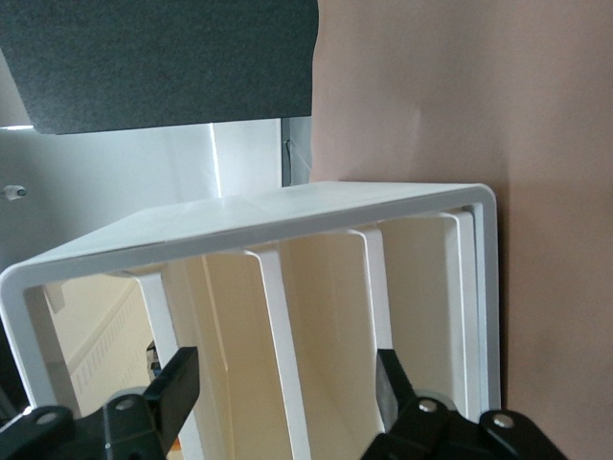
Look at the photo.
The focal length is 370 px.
The spot at (486, 352) is how far from the camera, in cm? No need to be exact. Just the number.
26
Depth estimate for the spot at (175, 276), please. Use cm. No need to be exact. Just the number.
24
When you look at this photo, can you tell me which of the two, the spot at (262, 196) or the spot at (56, 435), is positioned farther away from the camera that took it?
spot at (262, 196)
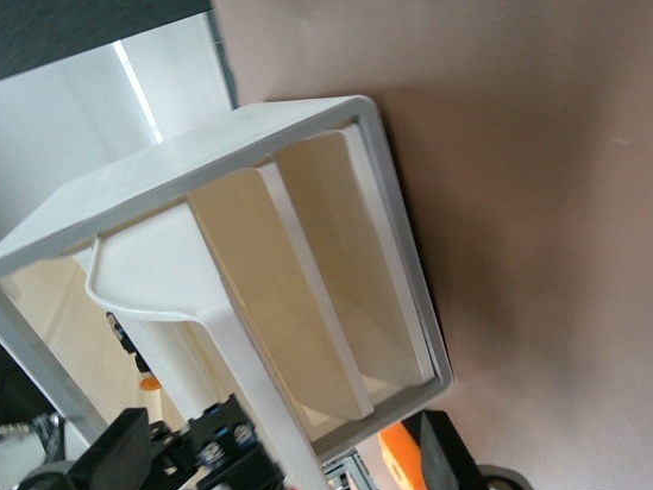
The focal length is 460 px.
The spot at (529, 282) is how far from the camera, in cm? No need to be exact. Just the number.
26
Depth estimate for the spot at (405, 225), please. Use cm. No need to be exact. Just the number.
36
When you look at this photo, can you tell me which of the two, the spot at (353, 397) or the spot at (108, 469), is positioned farther away from the camera that took it?
spot at (353, 397)
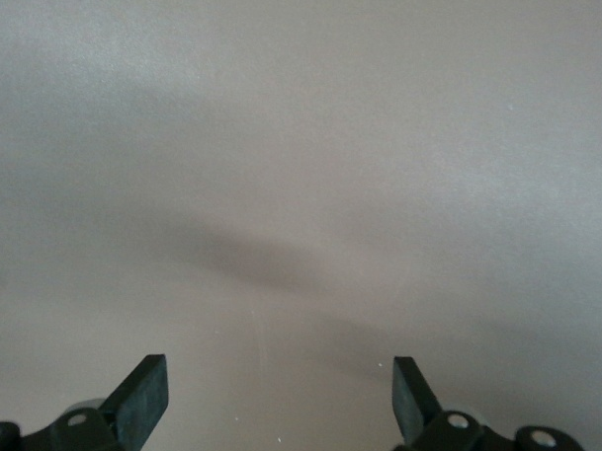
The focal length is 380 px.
The spot at (91, 411) is how far from the camera, in cm? No need to be exact. Just the number.
11
Depth estimate for the spot at (342, 376), please. Use cm. No need to be exact. Just the number.
27
When you look at this photo, can you tell me which of the two, the spot at (387, 436) or the spot at (422, 179), is positioned farther away from the camera that took it?
spot at (387, 436)
